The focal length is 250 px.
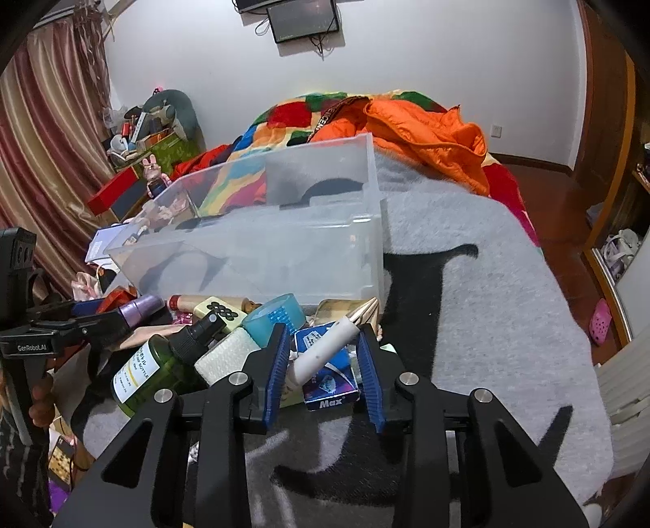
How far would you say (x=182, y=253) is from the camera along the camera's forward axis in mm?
160

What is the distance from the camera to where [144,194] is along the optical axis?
105.8 cm

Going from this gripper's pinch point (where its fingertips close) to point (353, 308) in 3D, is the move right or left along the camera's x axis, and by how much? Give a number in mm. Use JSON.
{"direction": "right", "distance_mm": 20}

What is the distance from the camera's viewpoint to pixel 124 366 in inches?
4.52

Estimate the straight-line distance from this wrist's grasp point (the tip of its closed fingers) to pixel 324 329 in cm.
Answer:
1.3

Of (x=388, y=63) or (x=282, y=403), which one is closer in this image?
(x=282, y=403)

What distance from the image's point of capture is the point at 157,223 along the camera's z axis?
0.835ft

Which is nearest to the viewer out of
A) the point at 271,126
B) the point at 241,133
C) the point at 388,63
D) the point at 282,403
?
the point at 282,403

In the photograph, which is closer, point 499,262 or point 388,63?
point 499,262

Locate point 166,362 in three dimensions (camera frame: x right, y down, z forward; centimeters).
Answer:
(-8.8, 5.3, 11.8)

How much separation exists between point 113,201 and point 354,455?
1322mm

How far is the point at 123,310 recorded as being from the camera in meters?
0.168

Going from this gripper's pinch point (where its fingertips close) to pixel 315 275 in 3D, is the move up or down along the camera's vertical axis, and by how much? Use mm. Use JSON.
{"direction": "up", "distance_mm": 33}

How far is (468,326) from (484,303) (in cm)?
2.5

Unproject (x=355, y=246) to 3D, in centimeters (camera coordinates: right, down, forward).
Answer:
(1.9, -1.2, 13.1)

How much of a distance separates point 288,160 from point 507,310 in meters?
0.253

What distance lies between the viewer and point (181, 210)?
29.5 centimetres

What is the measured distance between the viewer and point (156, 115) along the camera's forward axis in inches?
50.70

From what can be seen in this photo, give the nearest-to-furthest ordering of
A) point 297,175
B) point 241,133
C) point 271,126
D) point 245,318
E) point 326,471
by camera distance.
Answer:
point 326,471 < point 245,318 < point 297,175 < point 271,126 < point 241,133

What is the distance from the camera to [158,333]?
0.155 metres

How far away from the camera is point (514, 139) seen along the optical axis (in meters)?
1.283

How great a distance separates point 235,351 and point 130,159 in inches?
75.80

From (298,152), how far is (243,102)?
1649mm

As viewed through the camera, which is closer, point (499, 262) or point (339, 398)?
point (339, 398)

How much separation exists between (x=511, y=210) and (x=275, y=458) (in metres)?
0.619

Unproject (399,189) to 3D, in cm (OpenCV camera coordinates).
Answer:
(13.0, -13.1, 38.2)

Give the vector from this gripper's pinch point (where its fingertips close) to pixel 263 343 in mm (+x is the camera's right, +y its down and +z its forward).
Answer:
(-35, 7, 14)
